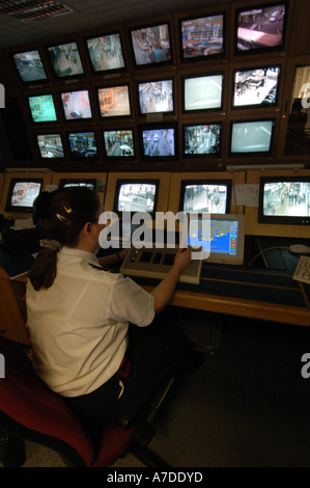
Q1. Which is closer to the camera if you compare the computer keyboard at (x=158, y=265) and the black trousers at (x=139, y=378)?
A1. black trousers

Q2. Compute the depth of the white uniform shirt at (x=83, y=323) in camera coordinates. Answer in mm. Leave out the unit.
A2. 1002

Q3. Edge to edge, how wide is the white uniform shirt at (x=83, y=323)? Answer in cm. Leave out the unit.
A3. 45.2

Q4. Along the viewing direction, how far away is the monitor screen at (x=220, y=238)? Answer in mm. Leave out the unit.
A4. 1552

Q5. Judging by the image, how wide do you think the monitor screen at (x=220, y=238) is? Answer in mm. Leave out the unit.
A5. 307

